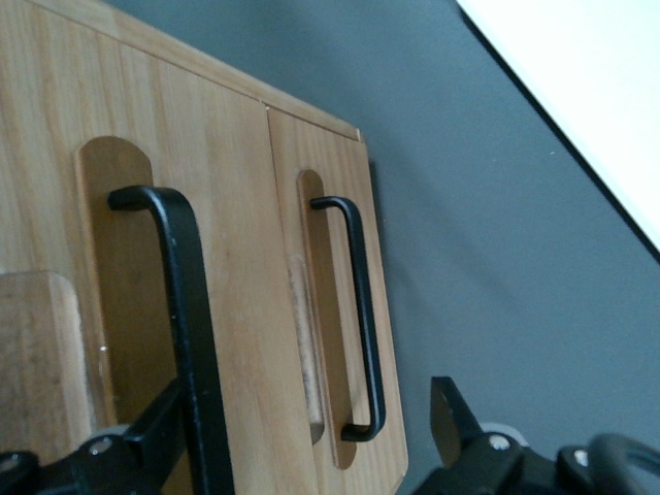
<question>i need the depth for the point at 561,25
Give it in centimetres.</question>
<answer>about 31 centimetres</answer>
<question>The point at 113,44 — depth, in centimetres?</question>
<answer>about 16 centimetres</answer>
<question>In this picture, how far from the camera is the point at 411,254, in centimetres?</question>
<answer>about 39 centimetres</answer>
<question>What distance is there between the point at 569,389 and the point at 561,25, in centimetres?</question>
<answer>about 30 centimetres</answer>
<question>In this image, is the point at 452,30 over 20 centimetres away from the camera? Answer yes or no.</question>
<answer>yes</answer>
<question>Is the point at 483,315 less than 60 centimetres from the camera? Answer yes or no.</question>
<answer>yes</answer>
